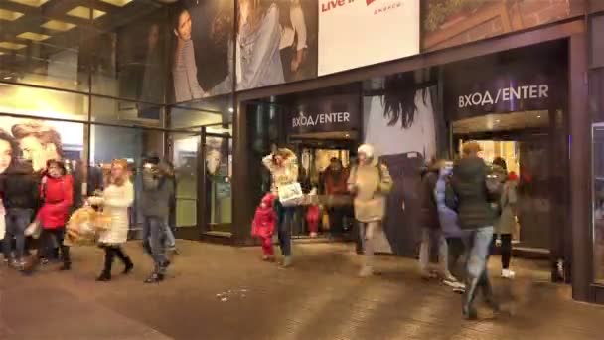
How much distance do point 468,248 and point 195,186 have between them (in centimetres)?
829

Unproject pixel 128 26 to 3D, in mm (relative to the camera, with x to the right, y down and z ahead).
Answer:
(-4180, -3462, 12445)

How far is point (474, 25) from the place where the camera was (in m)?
7.06

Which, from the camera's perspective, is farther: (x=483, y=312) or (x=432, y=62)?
(x=432, y=62)

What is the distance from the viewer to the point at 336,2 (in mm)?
8953

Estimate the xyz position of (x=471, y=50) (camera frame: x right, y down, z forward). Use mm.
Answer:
(2349, -1660, 7156)

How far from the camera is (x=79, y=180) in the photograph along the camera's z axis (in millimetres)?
11125

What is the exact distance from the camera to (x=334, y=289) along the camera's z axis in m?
6.52

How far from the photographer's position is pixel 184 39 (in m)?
12.2

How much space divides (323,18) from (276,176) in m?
3.04

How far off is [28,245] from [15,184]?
1276mm

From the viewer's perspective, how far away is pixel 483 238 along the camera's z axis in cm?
509

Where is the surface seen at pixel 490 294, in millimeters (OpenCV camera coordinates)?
(1929, 1278, 5289)

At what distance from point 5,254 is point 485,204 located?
7415 millimetres

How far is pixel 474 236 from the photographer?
5152mm

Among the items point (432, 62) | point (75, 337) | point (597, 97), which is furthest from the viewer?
point (432, 62)

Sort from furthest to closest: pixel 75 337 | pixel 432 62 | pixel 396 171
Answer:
pixel 396 171
pixel 432 62
pixel 75 337

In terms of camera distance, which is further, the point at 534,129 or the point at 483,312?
the point at 534,129

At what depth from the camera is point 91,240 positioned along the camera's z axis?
7.32 meters

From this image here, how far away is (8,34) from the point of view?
10719mm

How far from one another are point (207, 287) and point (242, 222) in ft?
14.0

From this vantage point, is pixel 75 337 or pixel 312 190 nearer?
pixel 75 337

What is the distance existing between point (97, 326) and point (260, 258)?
170 inches
